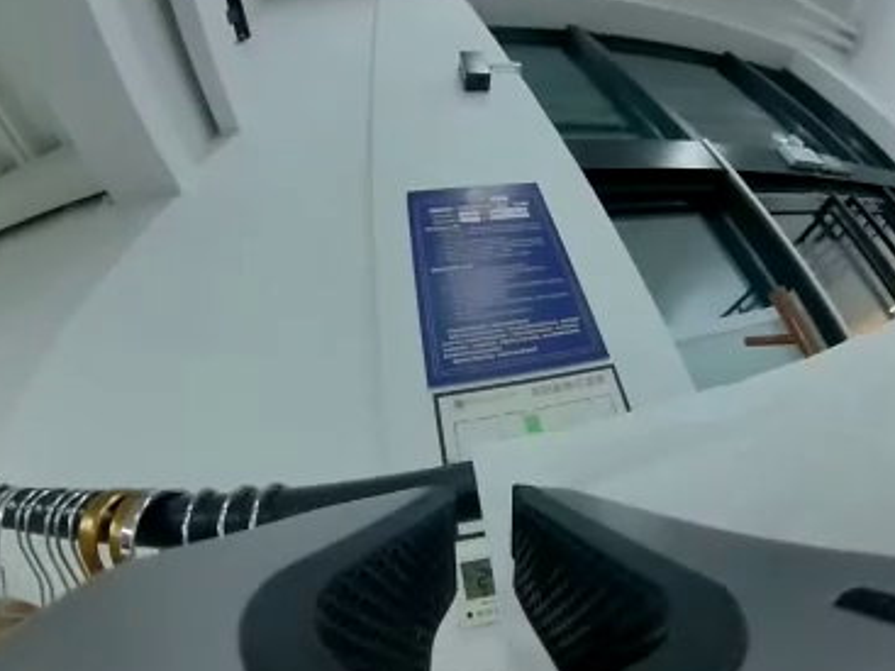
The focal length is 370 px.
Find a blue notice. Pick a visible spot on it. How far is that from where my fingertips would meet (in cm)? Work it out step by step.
Where the fingertips would meet: at (514, 481), depth: about 11.0 cm
Blue notice: at (501, 303), depth: about 63.5 cm
Forward = object depth - fingertip depth = 63.5 - 11.0 = 52.5 cm
Right of the fingertips: about 1.2 cm
Down from the fingertips: about -6.7 cm
Distance = sqrt(forward^2 + right^2 + down^2) = sqrt(52.5^2 + 1.2^2 + (-6.7)^2) = 52.9 cm
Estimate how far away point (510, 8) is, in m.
2.320
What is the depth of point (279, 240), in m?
0.695
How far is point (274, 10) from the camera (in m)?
1.705
